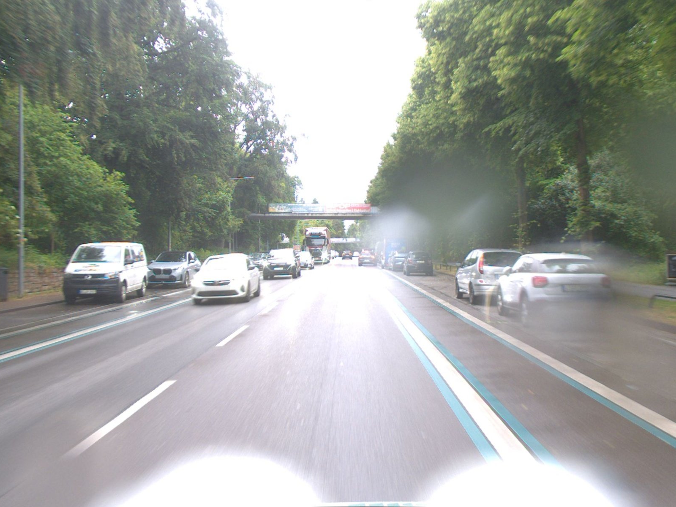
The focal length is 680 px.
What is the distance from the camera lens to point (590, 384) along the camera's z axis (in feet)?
26.3

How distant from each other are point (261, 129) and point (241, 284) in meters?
48.2

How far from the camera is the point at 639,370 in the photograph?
911 cm

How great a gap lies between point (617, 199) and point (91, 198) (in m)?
25.2

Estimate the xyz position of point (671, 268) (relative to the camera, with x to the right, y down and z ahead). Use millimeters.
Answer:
(12333, 529, 24789)

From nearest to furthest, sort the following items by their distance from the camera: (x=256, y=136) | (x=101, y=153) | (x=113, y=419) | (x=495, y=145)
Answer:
(x=113, y=419) → (x=495, y=145) → (x=101, y=153) → (x=256, y=136)

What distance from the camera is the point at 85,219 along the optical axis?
31845 millimetres

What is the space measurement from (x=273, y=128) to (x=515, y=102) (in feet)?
159

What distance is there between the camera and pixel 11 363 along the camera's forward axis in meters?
10.3

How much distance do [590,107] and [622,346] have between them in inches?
402

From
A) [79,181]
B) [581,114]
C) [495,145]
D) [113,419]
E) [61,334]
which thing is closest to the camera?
[113,419]

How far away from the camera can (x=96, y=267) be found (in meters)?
22.9

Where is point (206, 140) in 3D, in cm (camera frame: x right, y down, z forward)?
(-769, -636, 4036)

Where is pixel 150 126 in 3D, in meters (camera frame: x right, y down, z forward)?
(-9.98, -6.43, 36.81)

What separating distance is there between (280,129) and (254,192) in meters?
7.01

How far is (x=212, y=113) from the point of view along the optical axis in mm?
39191

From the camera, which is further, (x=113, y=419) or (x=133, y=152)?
(x=133, y=152)

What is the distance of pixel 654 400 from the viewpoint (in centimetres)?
708

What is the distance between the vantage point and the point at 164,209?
40248 mm

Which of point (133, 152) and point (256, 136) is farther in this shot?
point (256, 136)

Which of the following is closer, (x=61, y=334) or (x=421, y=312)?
(x=61, y=334)

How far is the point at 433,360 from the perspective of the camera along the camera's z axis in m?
9.71

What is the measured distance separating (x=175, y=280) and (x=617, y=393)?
26.4m
